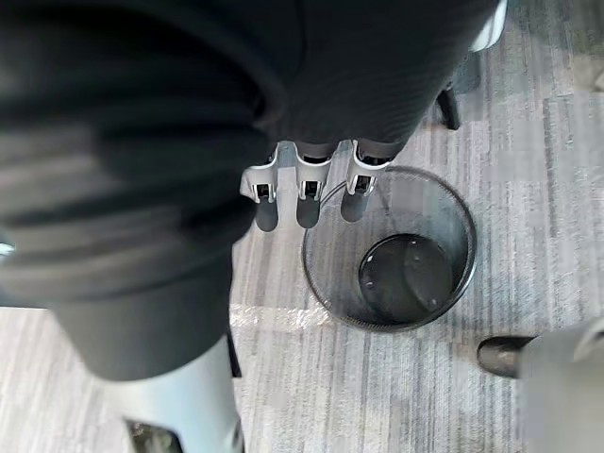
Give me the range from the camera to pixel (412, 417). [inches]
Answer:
20.9
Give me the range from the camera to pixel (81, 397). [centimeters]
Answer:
105.1
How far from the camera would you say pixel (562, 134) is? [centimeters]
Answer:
51.9
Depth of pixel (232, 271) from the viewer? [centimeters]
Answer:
7.4
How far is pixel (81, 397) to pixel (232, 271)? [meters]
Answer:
1.381
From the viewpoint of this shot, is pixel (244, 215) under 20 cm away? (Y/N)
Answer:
Y
